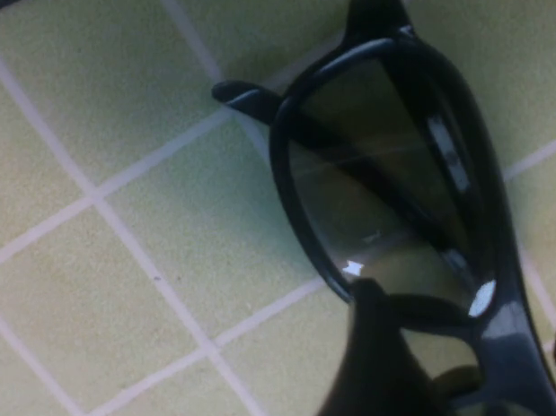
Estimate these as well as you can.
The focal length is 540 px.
**What's the depth of the surface at column 422, row 67 in this frame? Use millimetres.**
123mm

**From where this photo was taken, how far away is the surface at column 336, row 410? Use millimetres.**
72mm

**How far is the surface at column 336, row 410 located from the surface at column 76, row 157? Use millimetres.**
87mm

**How far into the scene is the surface at column 398, row 247, counting from the camera? Use millimetres.**
136mm

**Depth estimate for the surface at column 125, row 65, please. Use millimetres.**
123mm

**Looking at this photo, what's the depth of the surface at column 524, row 130? Use millimetres.**
134mm

**Has the surface at column 76, row 157 got more than 300mm of space between it and the camera? Return a boolean.**
false

**camera to the surface at column 215, row 284 distance pls
Use millimetres.**
138mm

